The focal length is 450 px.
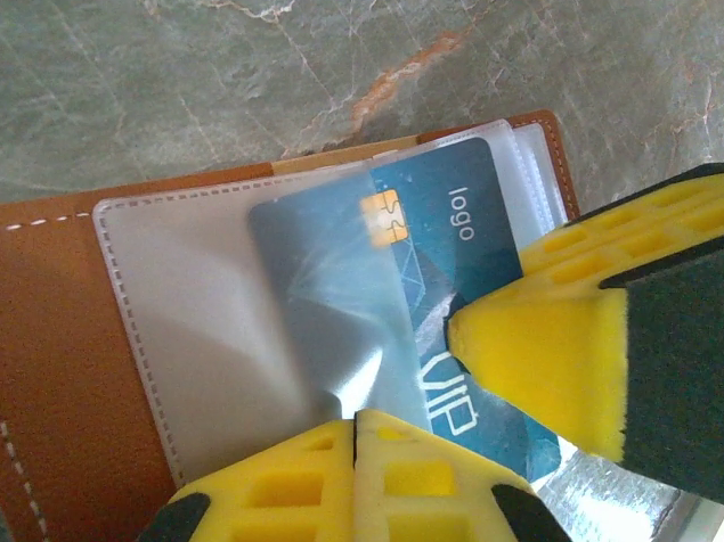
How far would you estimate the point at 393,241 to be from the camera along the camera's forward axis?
97mm

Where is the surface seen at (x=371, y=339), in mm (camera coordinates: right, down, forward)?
(2, 15, 96)

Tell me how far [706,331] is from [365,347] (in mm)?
59

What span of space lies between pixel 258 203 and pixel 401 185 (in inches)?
1.24

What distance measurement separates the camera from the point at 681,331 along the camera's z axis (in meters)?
0.072

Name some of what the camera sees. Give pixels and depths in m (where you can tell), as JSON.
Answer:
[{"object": "credit card", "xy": [455, 224], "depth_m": 0.102}, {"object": "wallet", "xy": [56, 339], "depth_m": 0.069}, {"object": "clear sleeve", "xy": [192, 305]}]

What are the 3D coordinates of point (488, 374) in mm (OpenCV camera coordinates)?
(28, 23, 99)

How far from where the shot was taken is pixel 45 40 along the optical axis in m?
0.075

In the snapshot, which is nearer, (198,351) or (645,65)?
(198,351)

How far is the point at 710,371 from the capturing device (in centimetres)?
7.2

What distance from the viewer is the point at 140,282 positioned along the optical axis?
0.077 m

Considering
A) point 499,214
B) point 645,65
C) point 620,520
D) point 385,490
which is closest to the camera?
point 385,490

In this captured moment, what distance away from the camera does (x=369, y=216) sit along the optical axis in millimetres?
95

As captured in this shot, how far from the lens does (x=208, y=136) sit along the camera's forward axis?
89 millimetres

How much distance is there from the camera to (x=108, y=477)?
0.071 meters

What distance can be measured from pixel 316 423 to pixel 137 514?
0.112ft

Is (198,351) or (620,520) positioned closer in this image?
(198,351)

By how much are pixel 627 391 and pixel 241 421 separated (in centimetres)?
6.9
